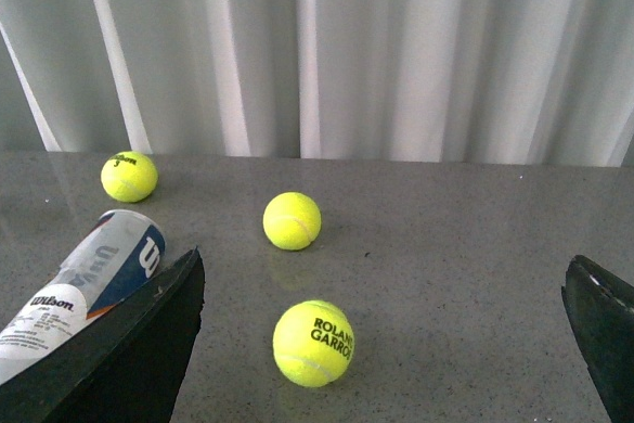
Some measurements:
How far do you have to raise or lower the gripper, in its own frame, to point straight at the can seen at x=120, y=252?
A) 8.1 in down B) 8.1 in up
A) 8.1 in down
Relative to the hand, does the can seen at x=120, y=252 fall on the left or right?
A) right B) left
B) left
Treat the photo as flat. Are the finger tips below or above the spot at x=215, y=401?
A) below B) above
B) above
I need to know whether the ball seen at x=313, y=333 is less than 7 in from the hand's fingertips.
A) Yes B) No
B) No
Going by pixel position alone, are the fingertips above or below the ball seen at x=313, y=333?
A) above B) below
A) above
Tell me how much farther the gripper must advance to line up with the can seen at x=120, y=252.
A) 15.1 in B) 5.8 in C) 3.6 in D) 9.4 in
D) 9.4 in
